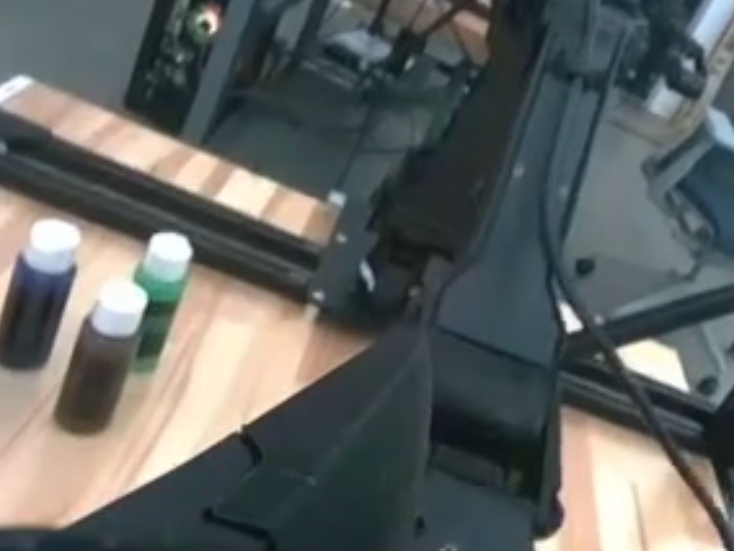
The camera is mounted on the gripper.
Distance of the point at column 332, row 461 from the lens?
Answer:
Somewhere near 0.071 metres.
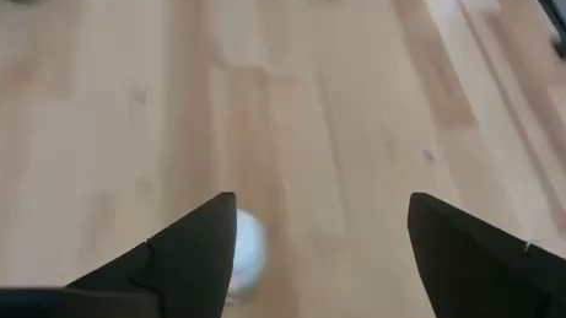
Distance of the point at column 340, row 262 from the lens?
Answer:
Somewhere near 0.269 metres.
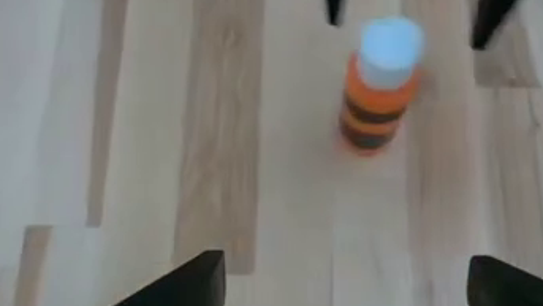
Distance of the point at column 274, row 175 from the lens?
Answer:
Somewhere near 0.302 metres.
